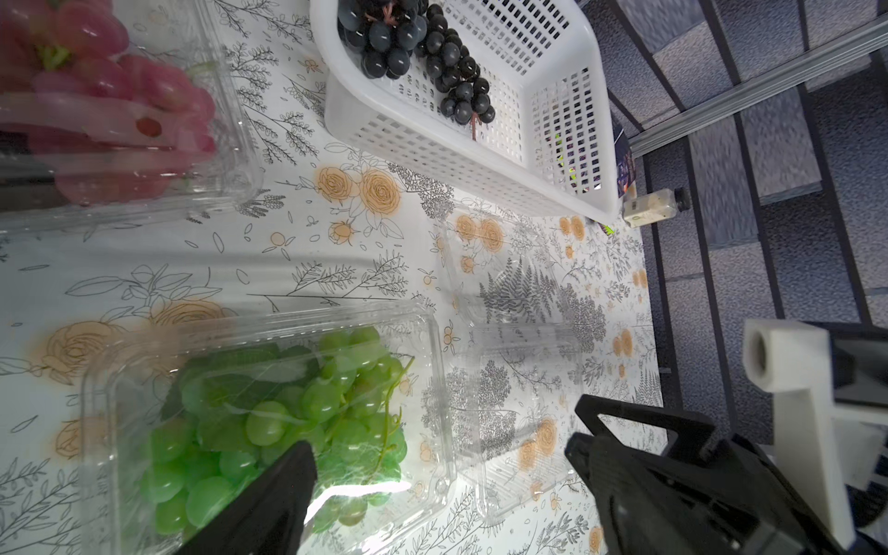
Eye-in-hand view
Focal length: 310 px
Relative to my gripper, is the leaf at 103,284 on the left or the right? It's left for the leaf at 103,284.
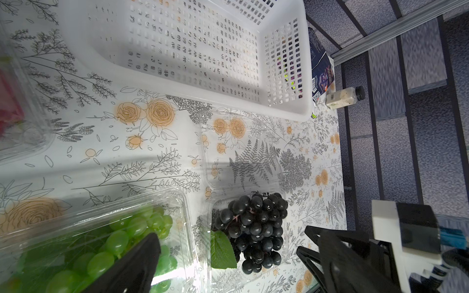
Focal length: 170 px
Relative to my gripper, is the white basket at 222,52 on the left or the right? It's left for the white basket at 222,52.
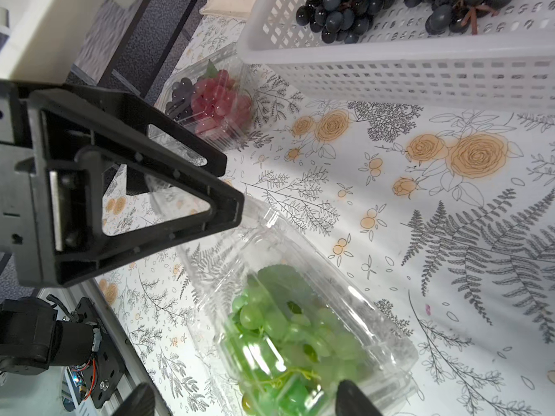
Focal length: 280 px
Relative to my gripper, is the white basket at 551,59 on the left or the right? It's right for the white basket at 551,59.
